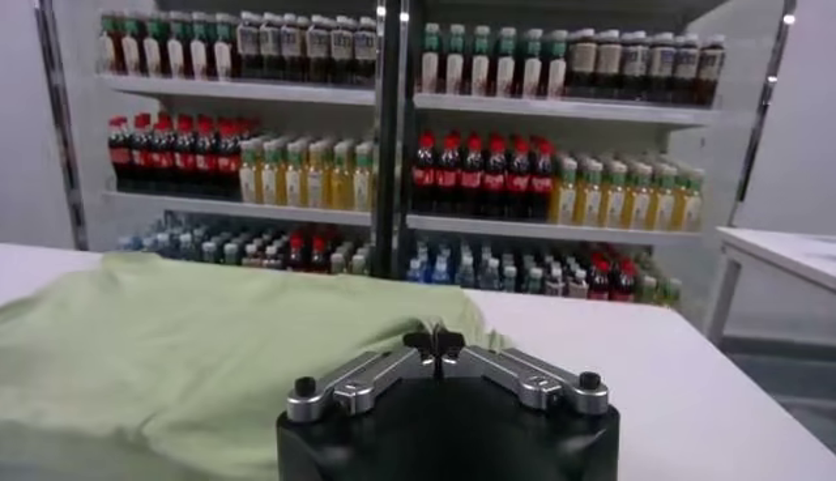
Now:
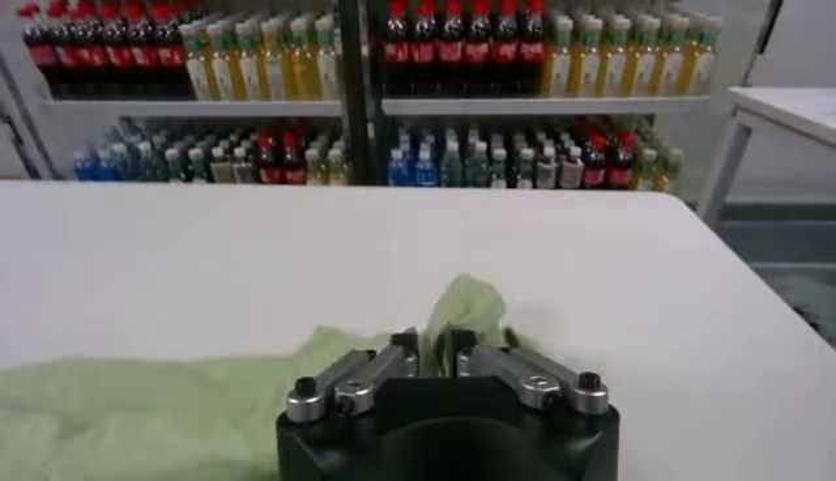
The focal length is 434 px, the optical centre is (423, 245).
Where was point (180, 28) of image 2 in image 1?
[240, 143]
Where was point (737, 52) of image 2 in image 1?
[720, 199]
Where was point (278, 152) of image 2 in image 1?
[306, 253]
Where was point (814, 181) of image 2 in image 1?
[810, 321]
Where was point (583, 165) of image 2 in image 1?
[588, 287]
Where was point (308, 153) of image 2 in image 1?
[334, 256]
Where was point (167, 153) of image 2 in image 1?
[205, 245]
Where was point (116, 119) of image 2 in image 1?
[162, 213]
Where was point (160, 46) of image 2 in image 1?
[220, 156]
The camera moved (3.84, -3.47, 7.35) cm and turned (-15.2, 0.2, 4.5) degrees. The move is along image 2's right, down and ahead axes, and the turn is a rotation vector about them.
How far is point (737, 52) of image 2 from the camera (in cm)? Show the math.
In image 1: (720, 199)
Lens distortion: small
Without the rotation = (720, 199) rotated by (15.2, -0.2, -4.5) degrees = (730, 51)
Shift in x = 730 - 737 = -7 px, too small to triangulate
Depth by eye ≈ 104.2 cm
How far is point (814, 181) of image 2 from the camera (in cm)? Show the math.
In image 1: (810, 321)
Lens distortion: small
Without the rotation = (810, 321) rotated by (15.2, -0.2, -4.5) degrees = (807, 175)
Shift in x = 807 - 814 = -7 px, too small to triangulate
Depth by eye ≈ 188.7 cm
